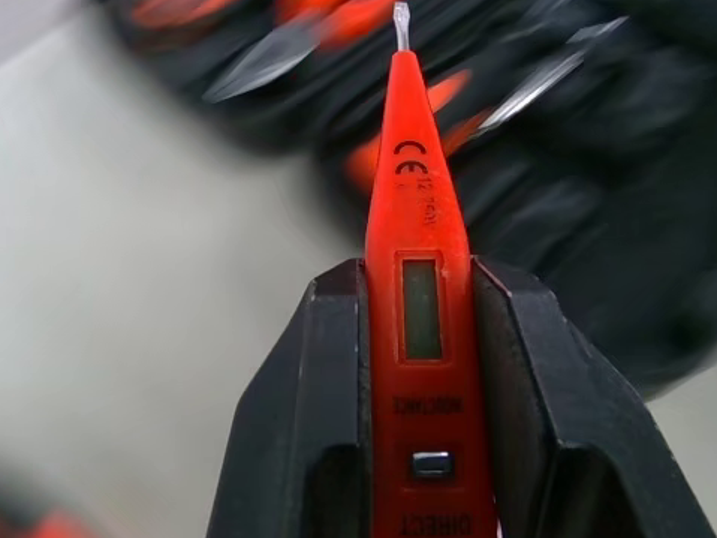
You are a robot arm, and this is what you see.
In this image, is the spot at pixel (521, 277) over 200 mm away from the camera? Nope.
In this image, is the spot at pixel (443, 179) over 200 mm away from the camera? Nope.
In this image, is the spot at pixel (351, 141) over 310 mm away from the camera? Nope.
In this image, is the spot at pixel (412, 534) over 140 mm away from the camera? Nope.
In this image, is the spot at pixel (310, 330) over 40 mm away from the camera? Yep.
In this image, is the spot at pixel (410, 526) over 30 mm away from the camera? Yep.
